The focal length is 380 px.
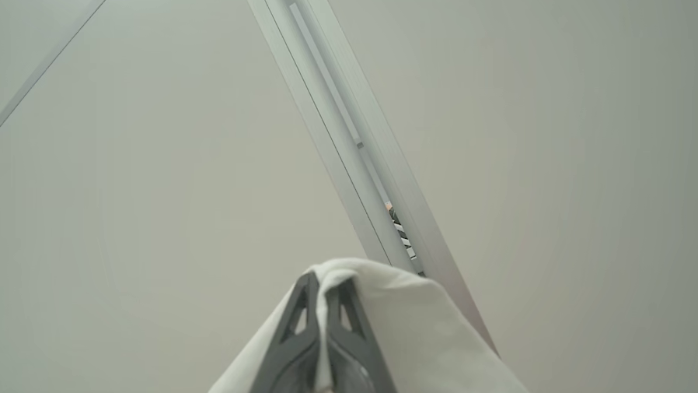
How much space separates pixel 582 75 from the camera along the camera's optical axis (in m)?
0.329

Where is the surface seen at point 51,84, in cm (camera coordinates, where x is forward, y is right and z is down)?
(51.8, -42.3, -16.1)

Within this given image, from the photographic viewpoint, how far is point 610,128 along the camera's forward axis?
0.321m

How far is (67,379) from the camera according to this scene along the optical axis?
0.559 metres

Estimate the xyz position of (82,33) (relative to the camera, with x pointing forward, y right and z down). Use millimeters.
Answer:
(494, -357, -219)

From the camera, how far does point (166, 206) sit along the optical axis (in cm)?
47.2

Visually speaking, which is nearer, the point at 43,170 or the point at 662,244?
the point at 662,244

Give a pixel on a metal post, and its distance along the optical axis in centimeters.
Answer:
(351, 141), 38.7 centimeters

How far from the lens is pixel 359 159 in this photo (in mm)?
390

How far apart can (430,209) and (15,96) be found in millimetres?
621

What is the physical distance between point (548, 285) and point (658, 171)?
120 millimetres

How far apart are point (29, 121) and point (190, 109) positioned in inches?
12.20

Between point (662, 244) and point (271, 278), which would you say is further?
point (271, 278)

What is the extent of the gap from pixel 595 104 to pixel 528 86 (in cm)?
5.2

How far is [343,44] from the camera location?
38.1cm

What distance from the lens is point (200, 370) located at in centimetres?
46.7

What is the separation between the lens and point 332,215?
0.407m

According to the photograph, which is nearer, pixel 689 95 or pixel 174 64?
pixel 689 95
